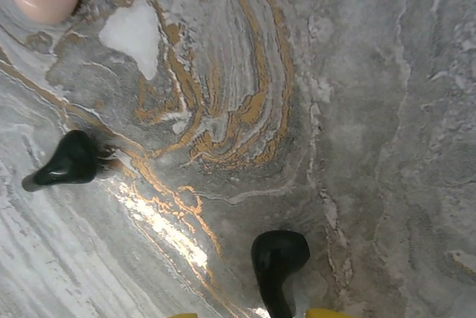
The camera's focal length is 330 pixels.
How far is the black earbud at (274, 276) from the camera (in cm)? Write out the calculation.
True span ≈ 2.4 cm
Endpoints: (267, 309), (285, 230)
Span in the image = sqrt((285 - 267)^2 + (309 - 230)^2) = 81 px
Depth = focal length * true span / span in the image = 330 * 2.4 / 81 = 9.8 cm
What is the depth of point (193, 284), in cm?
10.9
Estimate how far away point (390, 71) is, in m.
0.083
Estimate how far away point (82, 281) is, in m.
0.119
